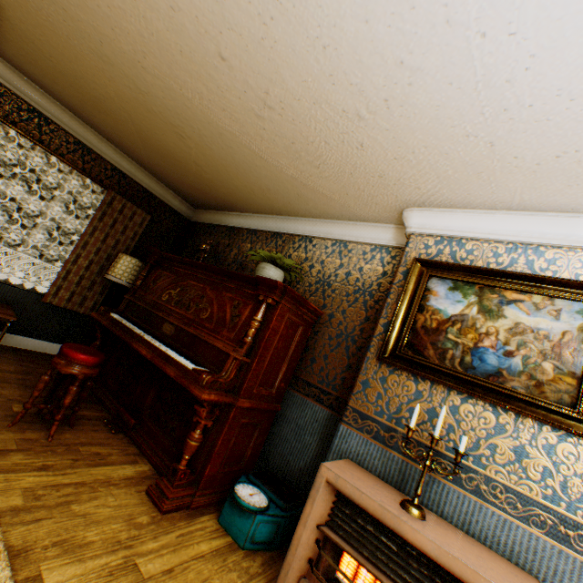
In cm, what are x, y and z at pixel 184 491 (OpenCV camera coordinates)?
(-87, 162, 237)

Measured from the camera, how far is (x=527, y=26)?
4.23 feet

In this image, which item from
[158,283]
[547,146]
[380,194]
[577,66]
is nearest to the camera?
[577,66]

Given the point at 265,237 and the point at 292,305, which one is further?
the point at 265,237

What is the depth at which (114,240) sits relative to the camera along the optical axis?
4.68 metres

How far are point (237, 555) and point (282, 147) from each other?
3370mm

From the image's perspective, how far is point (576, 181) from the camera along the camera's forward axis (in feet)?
6.16

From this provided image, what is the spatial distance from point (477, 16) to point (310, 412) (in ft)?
10.2

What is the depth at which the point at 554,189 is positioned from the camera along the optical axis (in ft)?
6.53

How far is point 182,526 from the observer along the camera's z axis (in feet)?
7.12

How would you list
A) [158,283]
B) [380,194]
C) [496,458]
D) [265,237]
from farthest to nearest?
[265,237] → [158,283] → [380,194] → [496,458]

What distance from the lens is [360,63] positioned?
1.74 metres

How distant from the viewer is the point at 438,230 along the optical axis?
2.67 meters

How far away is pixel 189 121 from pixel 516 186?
118 inches

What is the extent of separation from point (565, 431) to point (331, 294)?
7.26 feet

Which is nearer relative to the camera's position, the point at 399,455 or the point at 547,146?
the point at 547,146

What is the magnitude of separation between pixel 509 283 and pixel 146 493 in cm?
330

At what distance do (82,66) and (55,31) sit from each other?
31cm

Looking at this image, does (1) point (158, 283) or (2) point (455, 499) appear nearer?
(2) point (455, 499)

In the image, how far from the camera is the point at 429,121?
6.25 ft

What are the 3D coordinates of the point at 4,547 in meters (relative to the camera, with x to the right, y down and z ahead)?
(-1.44, 1.28, 1.46)

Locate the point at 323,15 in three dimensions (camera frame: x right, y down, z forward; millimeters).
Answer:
(176, -1496, 1582)

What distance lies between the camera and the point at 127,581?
1.60 meters
